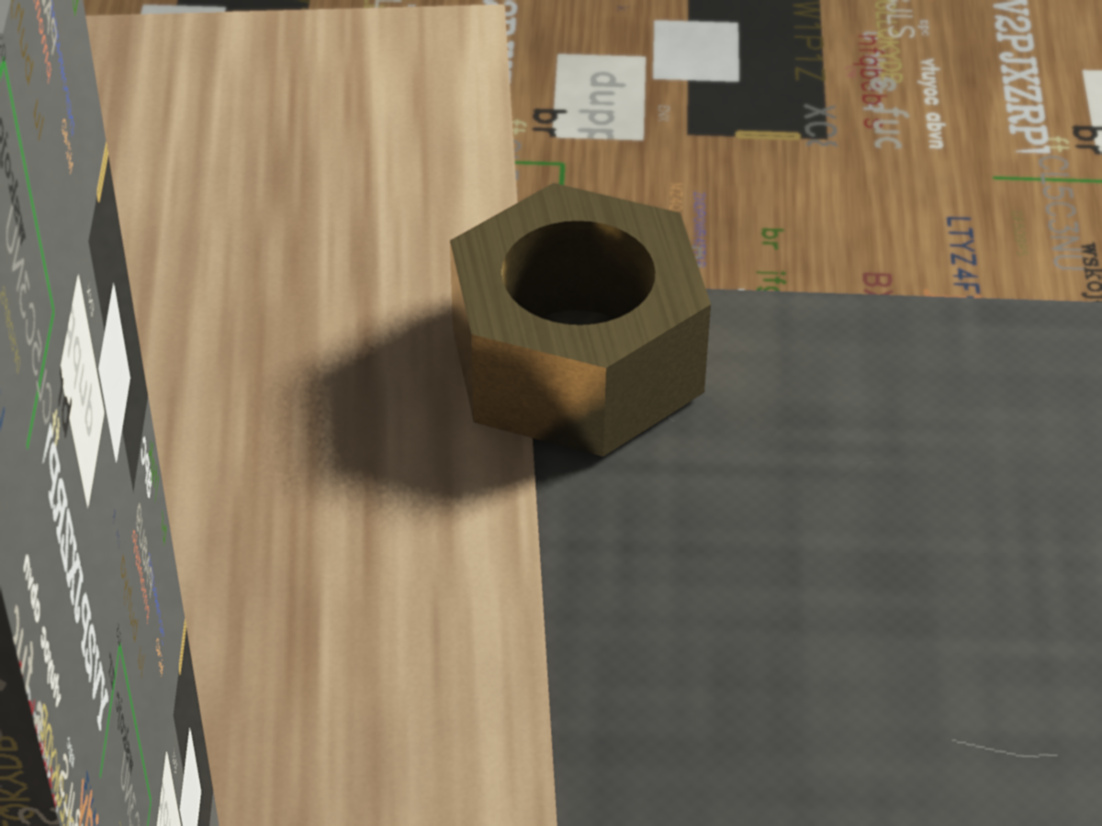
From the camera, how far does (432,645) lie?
1.184 ft

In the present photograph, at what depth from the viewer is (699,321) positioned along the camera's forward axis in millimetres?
383

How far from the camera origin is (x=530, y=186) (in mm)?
1368

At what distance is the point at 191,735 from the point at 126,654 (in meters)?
0.05

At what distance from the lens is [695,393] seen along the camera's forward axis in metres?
0.40

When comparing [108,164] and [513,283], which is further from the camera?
[513,283]

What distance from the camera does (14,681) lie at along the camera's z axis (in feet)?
0.66

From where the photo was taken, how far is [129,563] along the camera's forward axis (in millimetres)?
254

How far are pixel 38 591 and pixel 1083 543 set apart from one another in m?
0.21

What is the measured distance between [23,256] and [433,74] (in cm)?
26.1

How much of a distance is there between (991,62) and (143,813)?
125.2 centimetres

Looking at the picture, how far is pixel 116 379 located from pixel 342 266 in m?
0.17

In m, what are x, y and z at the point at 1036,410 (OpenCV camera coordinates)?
(0.080, 0.000, 0.397)

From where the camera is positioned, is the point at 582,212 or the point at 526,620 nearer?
the point at 526,620

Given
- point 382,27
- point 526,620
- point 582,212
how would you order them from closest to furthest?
point 526,620
point 582,212
point 382,27

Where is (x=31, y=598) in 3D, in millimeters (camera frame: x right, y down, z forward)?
(-44, 16, 204)

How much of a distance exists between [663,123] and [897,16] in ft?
0.59

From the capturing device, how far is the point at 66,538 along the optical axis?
0.720ft

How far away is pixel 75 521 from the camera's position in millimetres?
224

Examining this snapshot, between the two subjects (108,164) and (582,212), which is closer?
(108,164)

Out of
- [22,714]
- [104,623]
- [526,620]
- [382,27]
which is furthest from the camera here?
[382,27]

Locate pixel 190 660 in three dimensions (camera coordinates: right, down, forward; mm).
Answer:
(-45, 31, 299)

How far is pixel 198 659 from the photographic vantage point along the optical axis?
1.177ft
